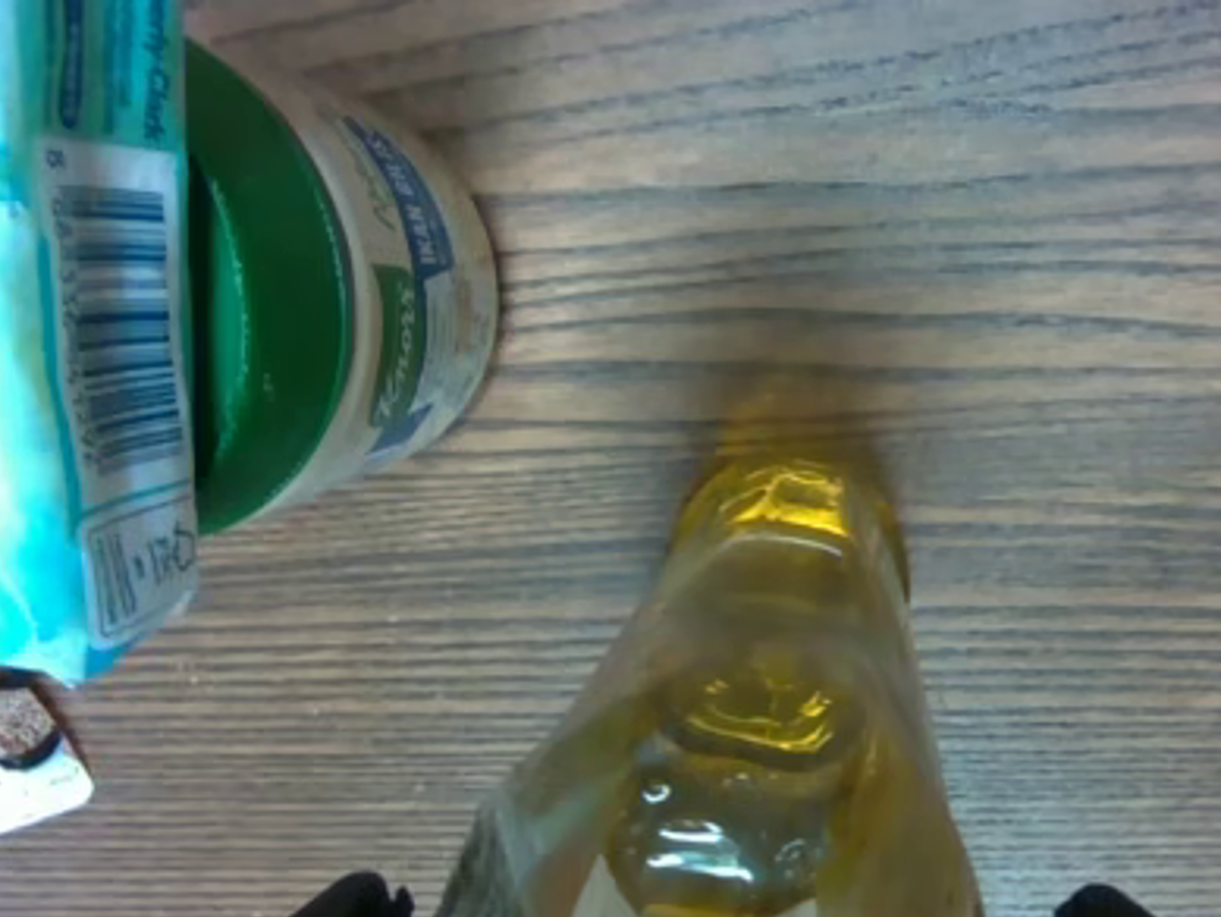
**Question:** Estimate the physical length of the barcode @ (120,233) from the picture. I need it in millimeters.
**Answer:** 25 mm

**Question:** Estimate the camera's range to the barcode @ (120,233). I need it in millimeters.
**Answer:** 93 mm

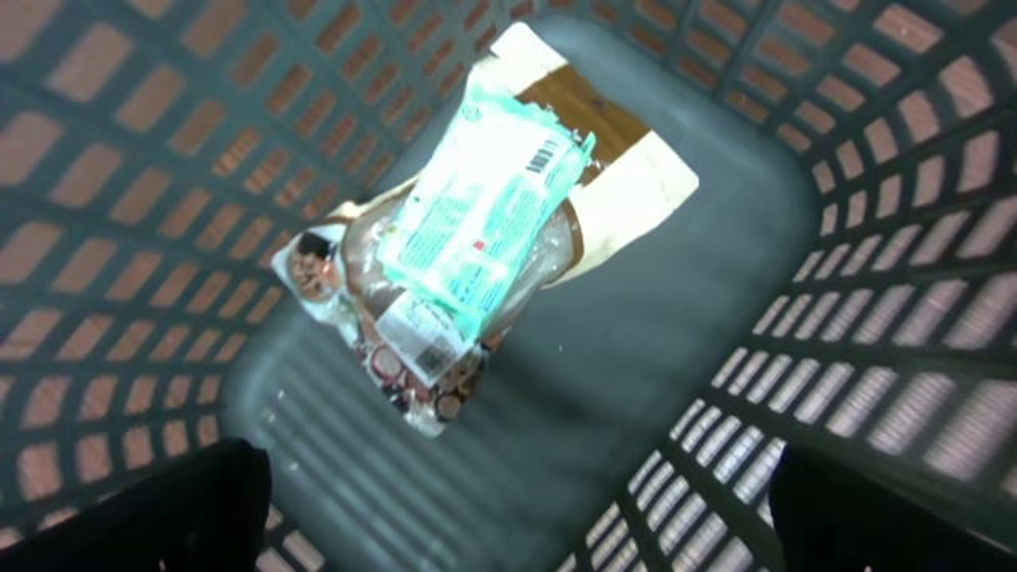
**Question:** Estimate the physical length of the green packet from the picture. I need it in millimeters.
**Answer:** 122 mm

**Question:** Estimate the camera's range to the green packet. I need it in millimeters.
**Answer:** 273 mm

